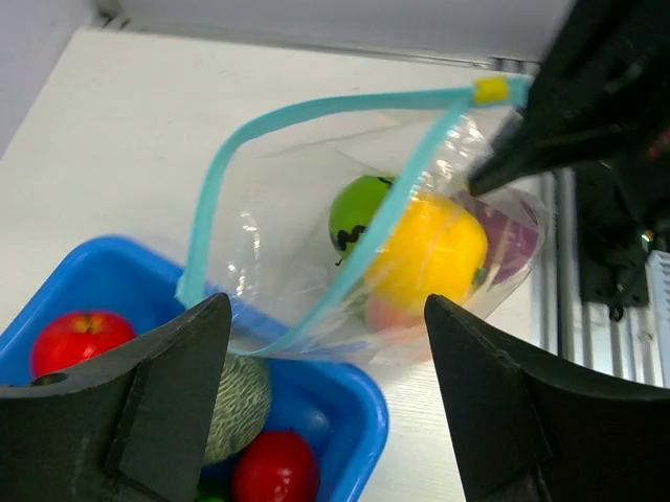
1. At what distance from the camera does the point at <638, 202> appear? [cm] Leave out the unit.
37.8
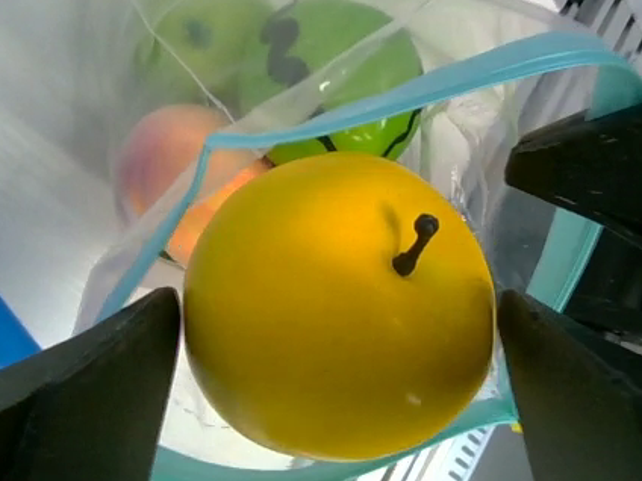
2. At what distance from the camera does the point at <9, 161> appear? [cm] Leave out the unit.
30.7
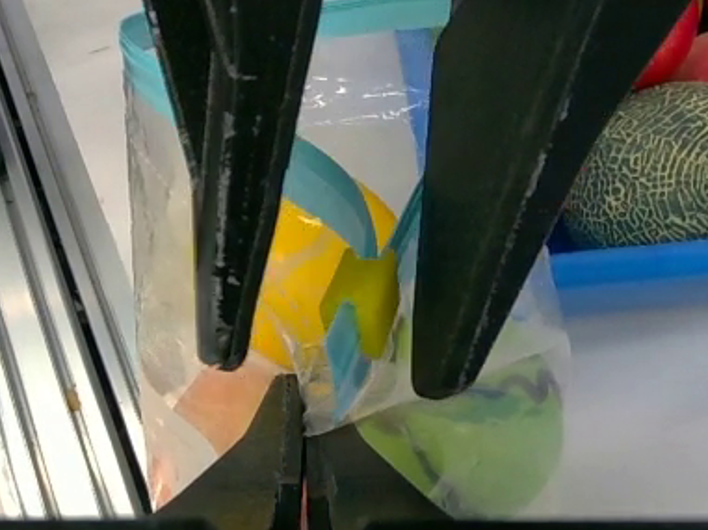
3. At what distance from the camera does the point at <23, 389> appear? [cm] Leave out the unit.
44.2
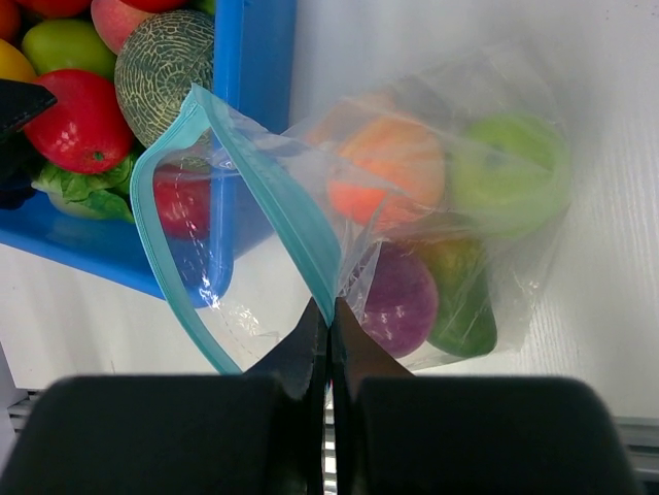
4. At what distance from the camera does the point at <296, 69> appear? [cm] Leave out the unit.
35.6
